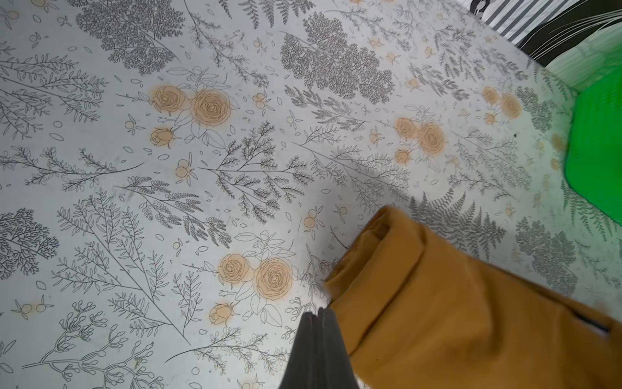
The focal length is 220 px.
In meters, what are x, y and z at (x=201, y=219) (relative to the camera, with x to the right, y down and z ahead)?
(-0.113, 0.024, 0.220)

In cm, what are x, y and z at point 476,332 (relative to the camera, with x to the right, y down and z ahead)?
(12.1, 9.6, 16.2)

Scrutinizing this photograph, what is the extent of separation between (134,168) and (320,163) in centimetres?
19.0

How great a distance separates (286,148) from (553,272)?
0.418m

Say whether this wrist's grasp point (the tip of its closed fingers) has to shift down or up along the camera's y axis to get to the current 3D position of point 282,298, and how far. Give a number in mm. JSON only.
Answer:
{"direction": "down", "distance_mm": 50}

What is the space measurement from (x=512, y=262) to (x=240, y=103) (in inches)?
16.10

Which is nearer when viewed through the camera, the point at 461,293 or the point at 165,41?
the point at 461,293

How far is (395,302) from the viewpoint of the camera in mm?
161

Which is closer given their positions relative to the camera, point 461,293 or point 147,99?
point 461,293

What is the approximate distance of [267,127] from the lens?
252 mm

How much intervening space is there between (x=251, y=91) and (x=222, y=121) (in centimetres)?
4.9

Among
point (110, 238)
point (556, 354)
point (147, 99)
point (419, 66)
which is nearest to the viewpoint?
point (556, 354)

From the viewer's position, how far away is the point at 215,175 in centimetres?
23.0

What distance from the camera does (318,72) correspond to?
0.281 m

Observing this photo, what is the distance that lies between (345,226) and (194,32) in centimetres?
27.3

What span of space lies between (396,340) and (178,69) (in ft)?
1.048

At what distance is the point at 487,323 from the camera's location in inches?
6.45

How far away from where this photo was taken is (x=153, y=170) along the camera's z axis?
21.7 cm

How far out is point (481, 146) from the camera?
325 millimetres

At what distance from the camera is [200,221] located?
219 millimetres

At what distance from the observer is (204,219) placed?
0.221m

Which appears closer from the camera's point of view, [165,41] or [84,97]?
[84,97]

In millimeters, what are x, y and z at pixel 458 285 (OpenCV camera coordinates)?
(111, 65, 167)

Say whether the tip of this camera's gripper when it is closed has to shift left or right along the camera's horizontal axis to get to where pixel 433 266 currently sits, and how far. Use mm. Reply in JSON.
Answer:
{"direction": "right", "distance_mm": 93}

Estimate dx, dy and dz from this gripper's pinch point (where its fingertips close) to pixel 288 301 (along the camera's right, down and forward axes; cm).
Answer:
(-2.6, 5.4, 13.2)

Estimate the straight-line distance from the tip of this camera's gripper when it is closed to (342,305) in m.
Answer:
0.073

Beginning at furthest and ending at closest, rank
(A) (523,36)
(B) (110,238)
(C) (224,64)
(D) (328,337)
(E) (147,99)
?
(A) (523,36) > (C) (224,64) > (E) (147,99) > (B) (110,238) > (D) (328,337)
